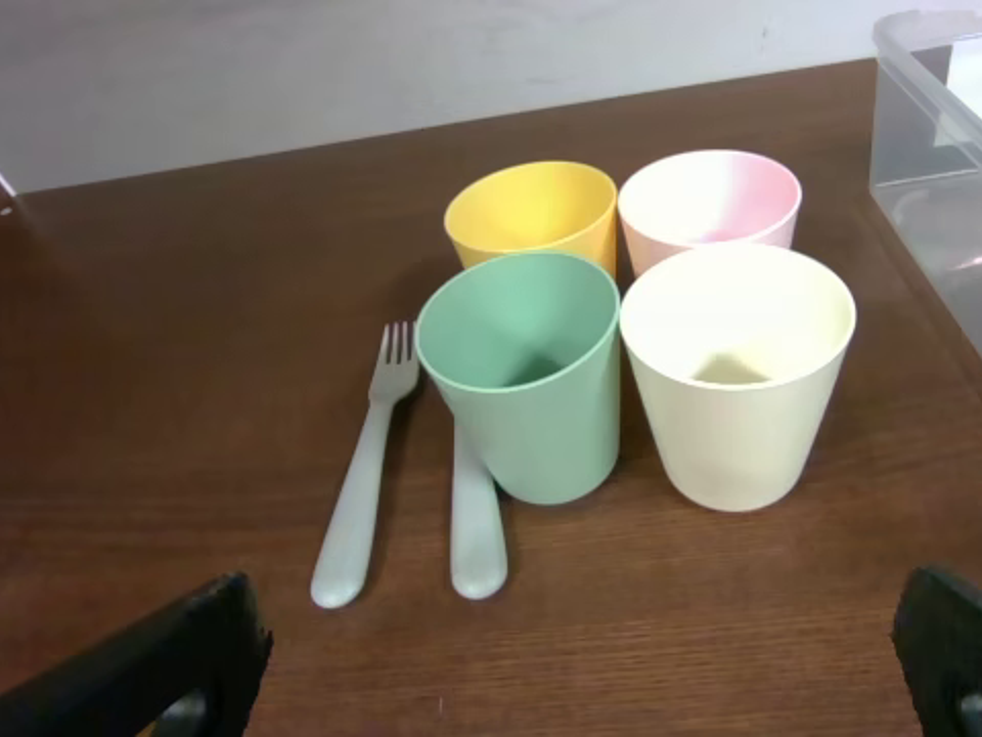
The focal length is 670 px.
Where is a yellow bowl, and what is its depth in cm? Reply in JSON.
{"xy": [541, 205], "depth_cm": 33.1}
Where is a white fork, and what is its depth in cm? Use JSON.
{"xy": [346, 545], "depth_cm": 27.2}
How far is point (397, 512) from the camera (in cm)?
29.0
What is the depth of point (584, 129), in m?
0.543
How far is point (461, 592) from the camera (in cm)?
25.4
